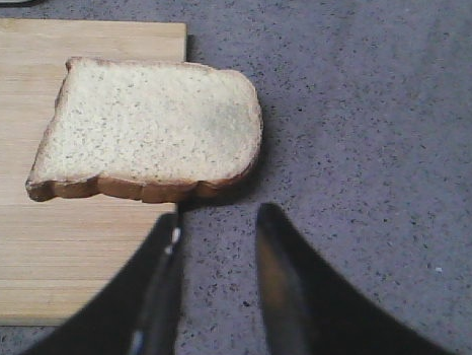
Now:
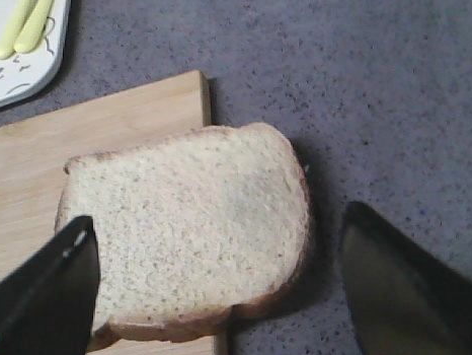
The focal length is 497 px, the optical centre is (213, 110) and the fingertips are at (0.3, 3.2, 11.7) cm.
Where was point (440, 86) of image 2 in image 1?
[357, 86]
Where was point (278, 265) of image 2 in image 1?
[235, 164]
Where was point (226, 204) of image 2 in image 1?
[202, 118]
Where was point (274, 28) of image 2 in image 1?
[246, 13]
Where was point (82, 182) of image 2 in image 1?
[82, 76]
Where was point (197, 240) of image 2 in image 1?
[176, 136]
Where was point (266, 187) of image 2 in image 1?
[233, 114]
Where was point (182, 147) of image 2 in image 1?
[172, 72]
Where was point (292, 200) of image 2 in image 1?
[251, 126]
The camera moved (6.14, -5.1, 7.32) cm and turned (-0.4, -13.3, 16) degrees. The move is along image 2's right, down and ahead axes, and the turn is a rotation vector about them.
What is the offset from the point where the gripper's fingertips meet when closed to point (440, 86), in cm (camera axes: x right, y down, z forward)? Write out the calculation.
Same point in image 1: (357, 86)
Lens distortion: small
Corrected for the turn = (357, 86) rotated by (0.4, 13.3, -16) degrees = (478, 20)
Parallax in y = 20 - 86 = -66 px
Pixels from centre = 20 - 110 = -90 px
Depth = (focal length × move down - pixels from centre × move ahead) / parallax = (497 × (-5.1) - (-90) × 7.32) / (-66) = (-2534.7 - (-658.8)) / (-66) = -1875.9 / (-66) = 28.4 cm
Right of the camera = (x - centre x) × depth / focal length = (440 - 213) × 28.4 / 497 = 13.0 cm
Down from the camera = (y - centre y) × depth / focal length = (86 - 110) × 28.4 / 497 = -1.4 cm
Offset = (right, down, depth) - fingertips = (13.0, -1.4, 28.4) - (0.3, 3.2, 11.7) = (12.7, -4.6, 16.7) cm
Between the fingers? no
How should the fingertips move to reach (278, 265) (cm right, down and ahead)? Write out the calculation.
Same point in image 1: (235, 164)
Lens distortion: small
Corrected for the turn = (235, 164) rotated by (0.4, 13.3, -16) degrees = (367, 138)
Parallax in y = 138 - 265 = -127 px
Pixels from centre = 138 - 110 = 28 px
Depth = (focal length × move down - pixels from centre × move ahead) / parallax = (497 × (-5.1) - 28 × 7.32) / (-127) = (-2534.7 - 204.96) / (-127) = -2739.66 / (-127) = 21.6 cm
Right of the camera = (x - centre x) × depth / focal length = (278 - 213) × 21.6 / 497 = 2.8 cm
Down from the camera = (y - centre y) × depth / focal length = (265 - 110) × 21.6 / 497 = 6.7 cm
Offset = (right, down, depth) - fingertips = (2.8, 6.7, 21.6) - (0.3, 3.2, 11.7) = (2.5, 3.5, 9.9) cm
Between the fingers? no
